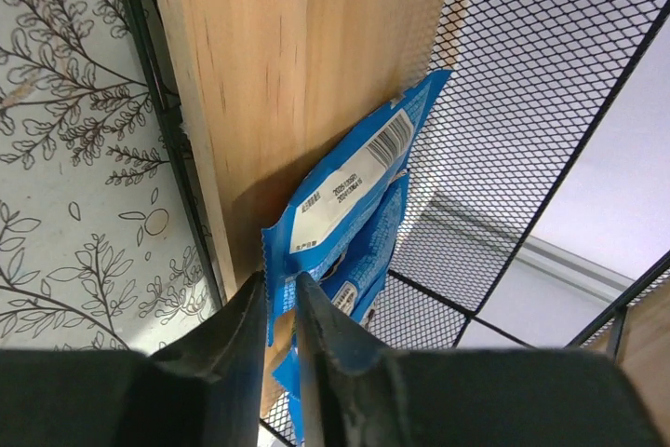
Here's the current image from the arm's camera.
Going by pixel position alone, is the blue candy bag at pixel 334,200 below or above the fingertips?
The blue candy bag at pixel 334,200 appears above the fingertips in the picture.

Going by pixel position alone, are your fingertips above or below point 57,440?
In the picture, the fingertips are above point 57,440.

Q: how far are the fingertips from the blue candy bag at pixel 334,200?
Something like 3.5 centimeters.

